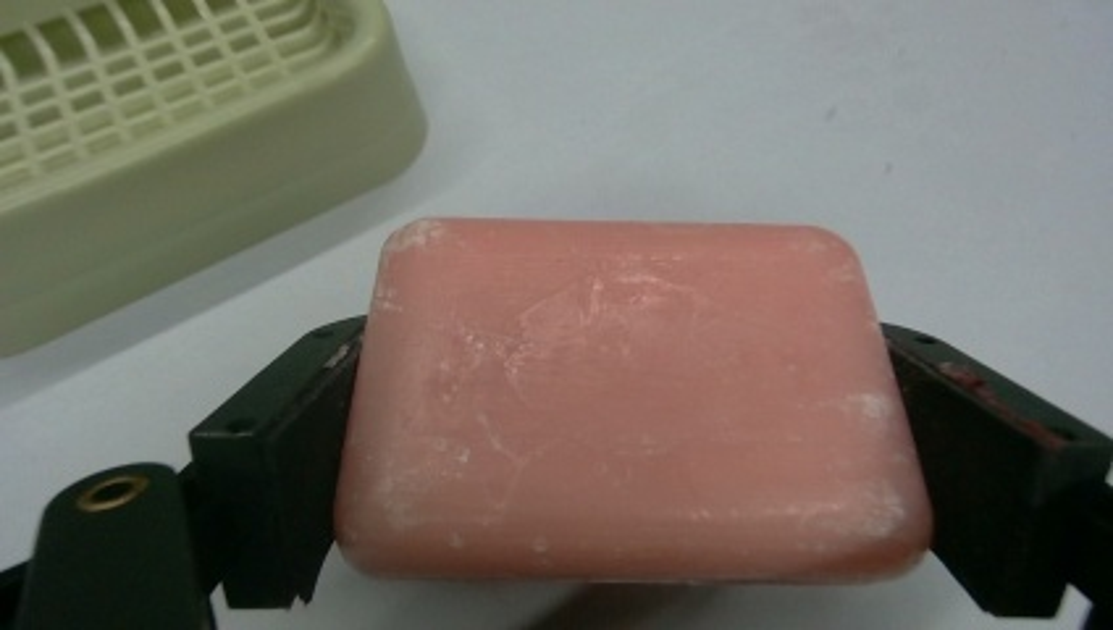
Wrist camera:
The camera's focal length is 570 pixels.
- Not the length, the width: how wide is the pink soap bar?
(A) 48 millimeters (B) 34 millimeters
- (A)
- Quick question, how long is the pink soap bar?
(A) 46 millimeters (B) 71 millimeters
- (B)
